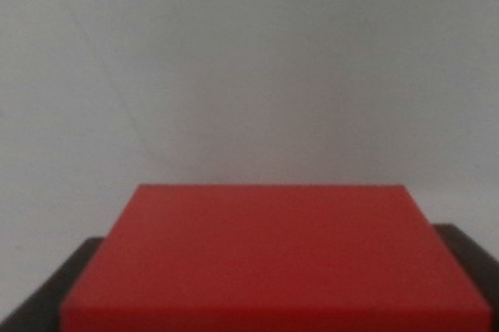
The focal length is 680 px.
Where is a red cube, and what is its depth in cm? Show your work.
Pixel: (260, 282)
Opposite edges: (76, 282), (471, 282)
Span in pixels = 471 - 76 = 395 px
True span ≈ 5.5 cm
Depth = focal length × true span / span in pixels = 680 × 5.5 / 395 = 9.5 cm
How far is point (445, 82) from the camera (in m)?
0.159
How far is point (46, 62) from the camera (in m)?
0.156
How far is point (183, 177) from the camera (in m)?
0.163
